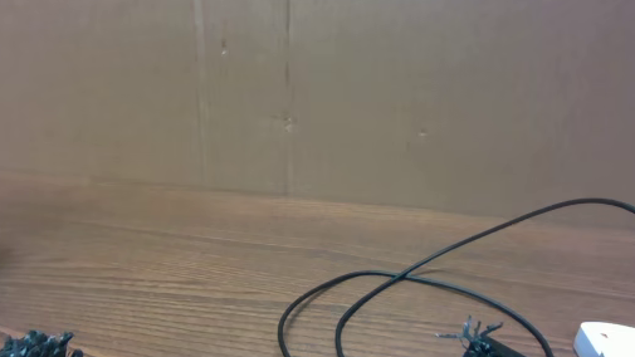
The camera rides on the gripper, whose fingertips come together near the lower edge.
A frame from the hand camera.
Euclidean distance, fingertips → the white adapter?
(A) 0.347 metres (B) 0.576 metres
(A) 0.347 metres

